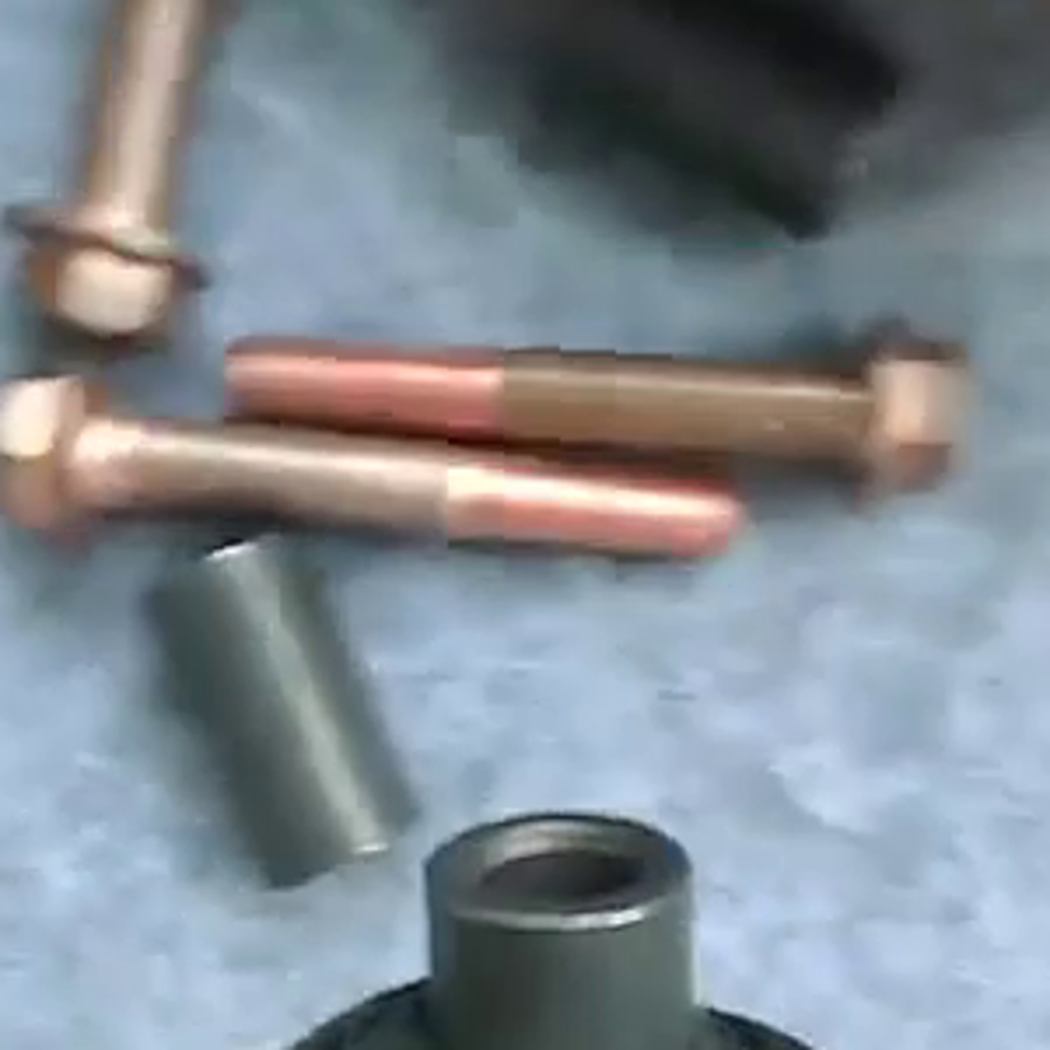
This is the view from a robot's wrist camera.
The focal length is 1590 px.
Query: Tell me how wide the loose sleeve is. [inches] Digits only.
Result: 0.7
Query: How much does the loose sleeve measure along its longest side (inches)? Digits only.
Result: 1.4
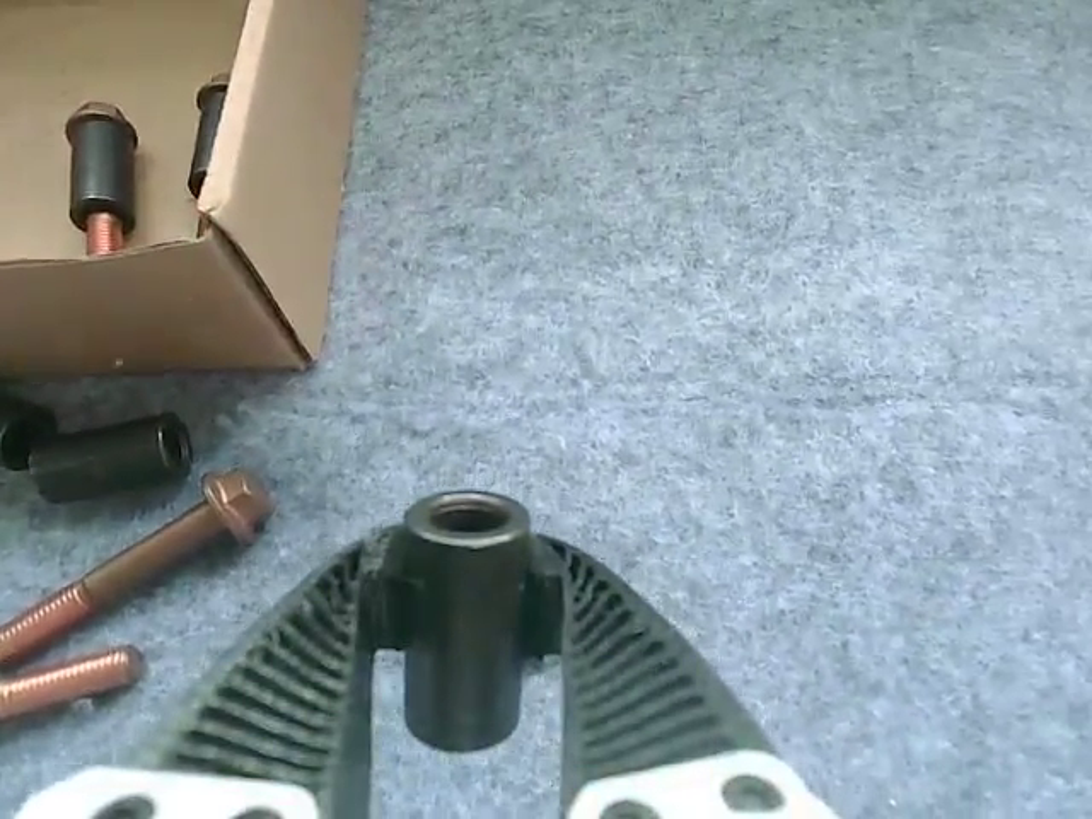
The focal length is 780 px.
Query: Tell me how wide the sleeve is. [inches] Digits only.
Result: 0.9
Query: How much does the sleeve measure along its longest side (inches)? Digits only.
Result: 1.5
